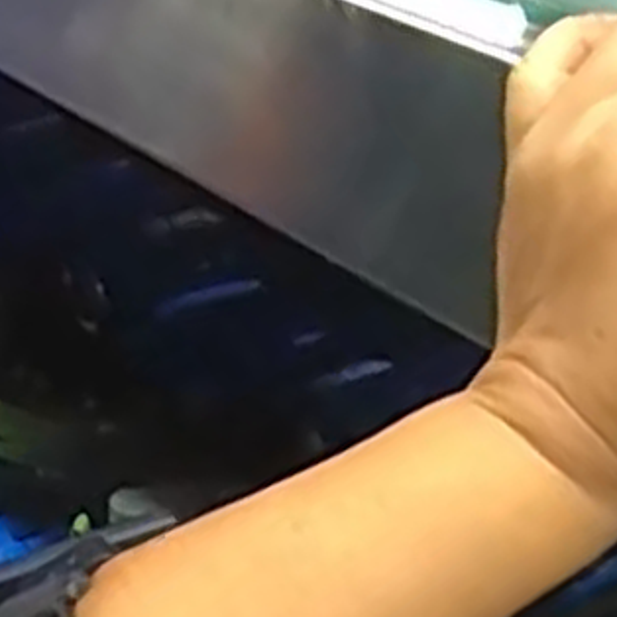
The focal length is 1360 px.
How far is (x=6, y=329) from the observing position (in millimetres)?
812

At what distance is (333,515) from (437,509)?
2.2cm

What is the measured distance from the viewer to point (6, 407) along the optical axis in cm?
79.9

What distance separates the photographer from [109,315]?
81.5 cm

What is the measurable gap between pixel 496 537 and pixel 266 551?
0.158ft

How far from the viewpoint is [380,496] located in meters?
0.295

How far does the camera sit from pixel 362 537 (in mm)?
289

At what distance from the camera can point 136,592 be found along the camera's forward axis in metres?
0.285

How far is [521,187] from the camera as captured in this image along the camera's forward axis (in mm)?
321

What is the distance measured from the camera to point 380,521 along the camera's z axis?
290mm

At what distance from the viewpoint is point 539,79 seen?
332mm

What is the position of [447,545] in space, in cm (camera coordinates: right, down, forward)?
(2.8, 4.9, 28.8)

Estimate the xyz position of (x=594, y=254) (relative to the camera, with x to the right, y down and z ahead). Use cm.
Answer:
(6.0, -1.1, 29.4)

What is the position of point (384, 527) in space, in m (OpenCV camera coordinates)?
(0.016, 0.046, 0.289)
